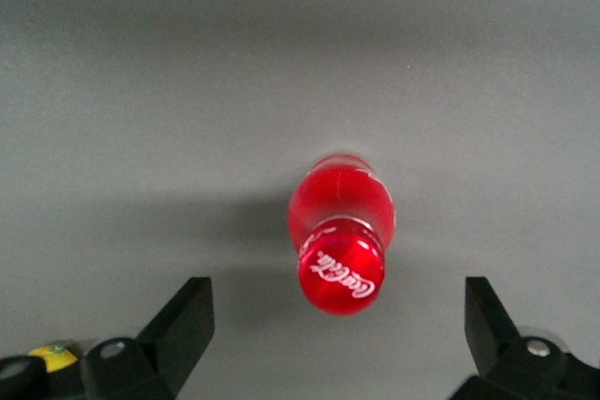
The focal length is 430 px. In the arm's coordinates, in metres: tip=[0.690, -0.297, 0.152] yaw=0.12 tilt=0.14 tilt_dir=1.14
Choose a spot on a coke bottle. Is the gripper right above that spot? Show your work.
Coke bottle: at (340, 232)
Spot straight below the gripper: (333, 285)
Offset right in the image ≈ 0.004 m
Offset up in the image ≈ 0.022 m
Image right, in the arm's axes = (cos(yaw), sin(yaw)) = (cos(0.12), sin(0.12)) = (0.993, 0.120)
Image up, in the arm's axes = (-sin(yaw), cos(yaw)) = (-0.120, 0.993)
Move = offset right * image right + offset up * image up = 0.004 * (0.993, 0.120) + 0.022 * (-0.120, 0.993) = (0.001, 0.022) m
Goal = tip + move = (0.690, -0.297) + (0.001, 0.022) = (0.691, -0.275) m
Length of the move = sqrt(0.001^2 + 0.022^2) = 0.022 m
Lined up (within 0.02 m)? 0.022 >= 0.02, so no
